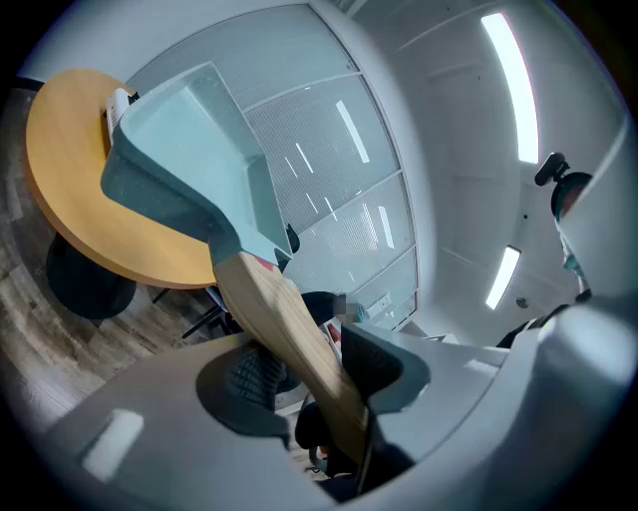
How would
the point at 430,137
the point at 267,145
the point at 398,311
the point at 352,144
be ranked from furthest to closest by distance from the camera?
the point at 398,311, the point at 430,137, the point at 352,144, the point at 267,145

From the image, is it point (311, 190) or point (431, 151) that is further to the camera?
point (431, 151)

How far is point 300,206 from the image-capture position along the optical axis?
1.226 m

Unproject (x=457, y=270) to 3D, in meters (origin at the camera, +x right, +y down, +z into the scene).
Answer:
(2.606, 0.309, 2.232)

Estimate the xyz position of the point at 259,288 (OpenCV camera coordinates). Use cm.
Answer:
(-3.1, 1.8, 7.6)

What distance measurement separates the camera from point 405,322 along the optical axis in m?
2.936

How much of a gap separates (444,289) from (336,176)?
3243 millimetres

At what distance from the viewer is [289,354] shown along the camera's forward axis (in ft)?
0.235

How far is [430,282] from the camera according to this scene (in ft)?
8.536

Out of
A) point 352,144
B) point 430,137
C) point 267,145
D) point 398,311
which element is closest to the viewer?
point 267,145

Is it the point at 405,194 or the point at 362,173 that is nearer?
the point at 362,173

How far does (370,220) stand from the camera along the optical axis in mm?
1525

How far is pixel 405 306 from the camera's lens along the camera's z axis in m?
2.656

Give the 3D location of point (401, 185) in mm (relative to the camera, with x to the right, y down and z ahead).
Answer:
(940, -788, 1495)

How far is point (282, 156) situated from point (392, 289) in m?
2.274

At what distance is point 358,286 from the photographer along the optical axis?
6.114ft

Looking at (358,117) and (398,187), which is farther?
(398,187)

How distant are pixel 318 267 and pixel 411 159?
1.652 metres

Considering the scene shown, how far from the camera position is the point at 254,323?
0.074 m

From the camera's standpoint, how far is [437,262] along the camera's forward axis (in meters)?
2.409

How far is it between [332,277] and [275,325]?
5.247 feet

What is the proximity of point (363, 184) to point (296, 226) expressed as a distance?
0.757 metres

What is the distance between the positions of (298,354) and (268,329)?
21 millimetres
